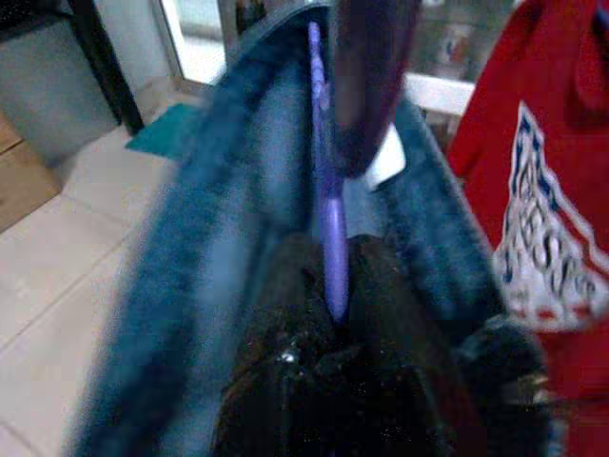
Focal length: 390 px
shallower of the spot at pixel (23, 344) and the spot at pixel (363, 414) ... spot at pixel (363, 414)
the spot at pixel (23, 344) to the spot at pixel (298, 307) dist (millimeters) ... 1201
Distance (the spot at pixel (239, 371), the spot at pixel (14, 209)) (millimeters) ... 1488
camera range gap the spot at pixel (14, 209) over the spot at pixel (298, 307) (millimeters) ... 1168
